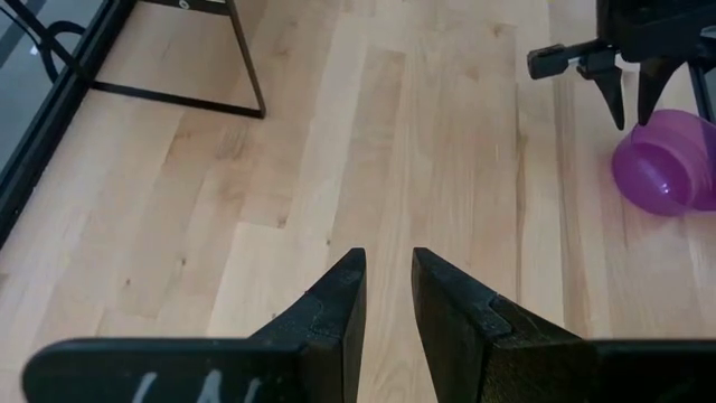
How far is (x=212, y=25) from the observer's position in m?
0.453

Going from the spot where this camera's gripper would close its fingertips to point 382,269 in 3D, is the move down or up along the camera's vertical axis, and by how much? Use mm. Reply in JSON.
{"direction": "down", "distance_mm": 43}

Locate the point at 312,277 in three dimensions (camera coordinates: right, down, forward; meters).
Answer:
(-0.046, 0.069, 0.345)

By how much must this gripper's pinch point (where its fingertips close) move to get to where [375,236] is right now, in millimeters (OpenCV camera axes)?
(4, 13, 254)

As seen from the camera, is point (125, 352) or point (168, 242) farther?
point (168, 242)

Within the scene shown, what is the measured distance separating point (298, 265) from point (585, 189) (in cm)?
32.4

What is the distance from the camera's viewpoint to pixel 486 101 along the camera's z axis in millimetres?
436

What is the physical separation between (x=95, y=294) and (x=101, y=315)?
0.78 inches

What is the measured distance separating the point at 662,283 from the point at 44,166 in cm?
64.4

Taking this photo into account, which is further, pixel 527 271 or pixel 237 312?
pixel 527 271

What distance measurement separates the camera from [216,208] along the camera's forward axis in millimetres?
363

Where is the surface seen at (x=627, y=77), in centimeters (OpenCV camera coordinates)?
(34.7, -16.5, 46.6)

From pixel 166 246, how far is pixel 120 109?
176mm

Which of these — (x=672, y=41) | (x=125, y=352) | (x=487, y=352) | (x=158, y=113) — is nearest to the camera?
(x=125, y=352)

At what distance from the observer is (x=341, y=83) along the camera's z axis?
17.01 inches

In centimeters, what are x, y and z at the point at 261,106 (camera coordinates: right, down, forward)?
(-10.8, -10.6, 39.2)

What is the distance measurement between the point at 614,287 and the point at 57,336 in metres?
0.523

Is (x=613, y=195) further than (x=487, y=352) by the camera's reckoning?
Yes

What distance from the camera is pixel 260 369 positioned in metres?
0.035

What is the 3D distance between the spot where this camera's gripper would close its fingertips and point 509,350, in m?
0.058

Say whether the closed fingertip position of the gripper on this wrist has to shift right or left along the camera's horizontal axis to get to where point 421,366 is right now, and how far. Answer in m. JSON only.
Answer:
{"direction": "right", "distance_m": 0.044}

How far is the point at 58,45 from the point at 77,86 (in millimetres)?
47

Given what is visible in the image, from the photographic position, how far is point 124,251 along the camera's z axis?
34.2cm

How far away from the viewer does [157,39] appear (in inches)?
17.28

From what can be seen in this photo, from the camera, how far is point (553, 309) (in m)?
0.348

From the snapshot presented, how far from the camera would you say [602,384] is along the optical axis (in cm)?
3.7

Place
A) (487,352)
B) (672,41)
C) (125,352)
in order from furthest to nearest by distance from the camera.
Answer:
(672,41) > (487,352) > (125,352)
